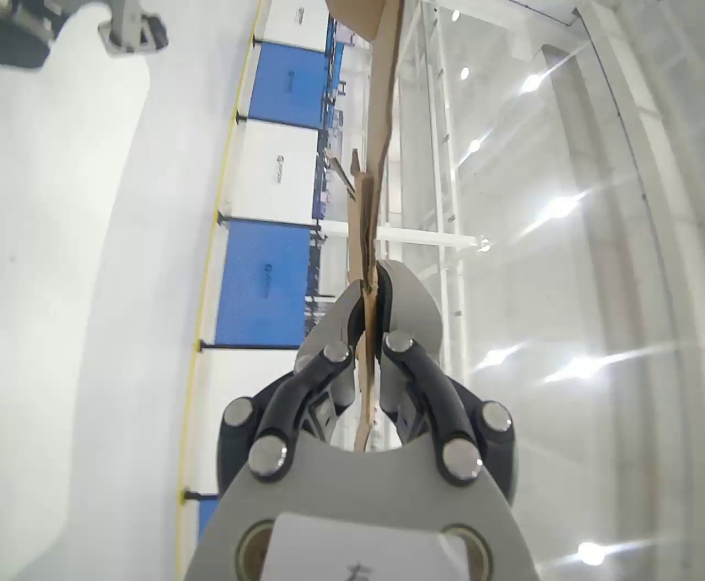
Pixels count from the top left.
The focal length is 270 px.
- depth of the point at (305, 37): 3.67 m
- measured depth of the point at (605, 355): 3.24 m
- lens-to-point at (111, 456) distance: 1.44 m
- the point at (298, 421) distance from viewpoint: 0.07 m
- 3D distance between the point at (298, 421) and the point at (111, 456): 2.37 m
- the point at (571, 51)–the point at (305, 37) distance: 4.01 m
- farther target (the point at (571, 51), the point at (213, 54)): the point at (571, 51)
